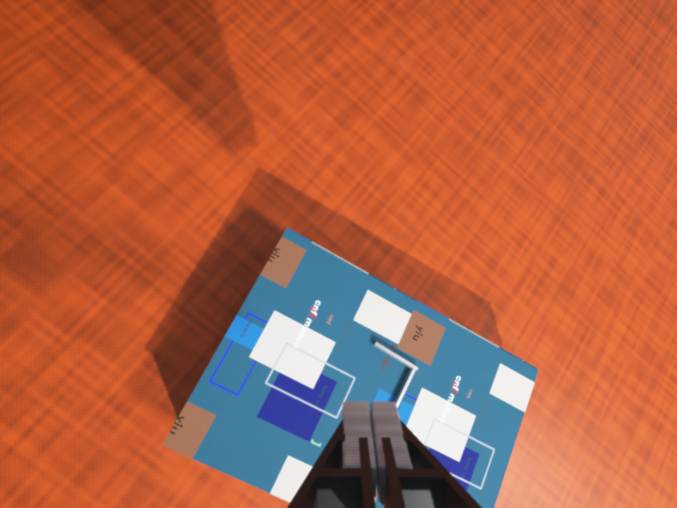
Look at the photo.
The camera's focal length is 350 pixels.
[INFO] the surface at (195, 104) distance from the book located at (334, 360): 6.9 inches
[INFO] distance from camera to the surface at (523, 211): 10.2 inches
[INFO] depth of the book located at (334, 360): 7.2 inches
[INFO] the surface at (195, 104) depth estimate: 8.4 inches
[INFO] distance from camera to the surface at (188, 411): 6.4 inches
[INFO] shallower of the surface at (541, 449) and the surface at (350, 347): the surface at (350, 347)
